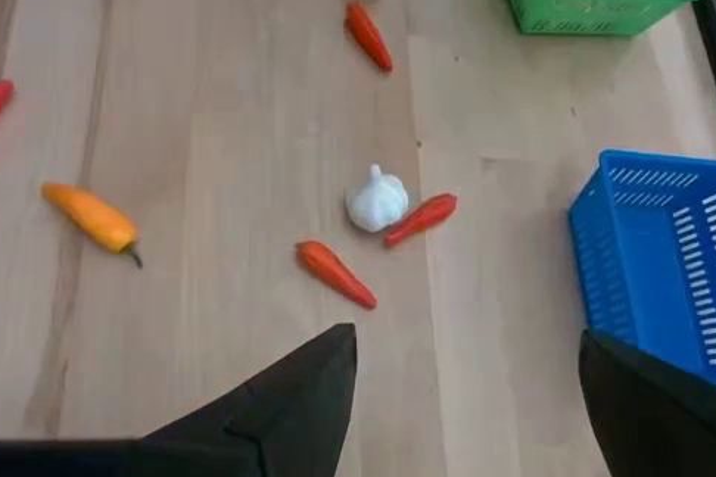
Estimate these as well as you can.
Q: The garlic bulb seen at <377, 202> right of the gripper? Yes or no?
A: No
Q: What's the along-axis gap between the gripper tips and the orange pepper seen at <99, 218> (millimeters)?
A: Around 135mm forward.
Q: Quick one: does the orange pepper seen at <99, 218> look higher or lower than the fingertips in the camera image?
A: In the camera image, the orange pepper seen at <99, 218> appears higher than the fingertips.
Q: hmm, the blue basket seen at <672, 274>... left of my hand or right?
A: Right, no doubt.
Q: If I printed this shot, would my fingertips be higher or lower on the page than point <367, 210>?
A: In the shot, the fingertips appear lower than point <367, 210>.
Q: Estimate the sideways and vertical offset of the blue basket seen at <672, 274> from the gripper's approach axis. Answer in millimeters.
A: The sideways and vertical offset from the gripper's axis to the blue basket seen at <672, 274> is 172mm to the right and 77mm down.
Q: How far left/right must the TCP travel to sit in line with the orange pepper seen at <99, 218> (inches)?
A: Roughly 6.9in to the left for the orange pepper seen at <99, 218>.
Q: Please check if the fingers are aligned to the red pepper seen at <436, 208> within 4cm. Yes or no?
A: Yes
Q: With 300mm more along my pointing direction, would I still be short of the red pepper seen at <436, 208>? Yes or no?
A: No
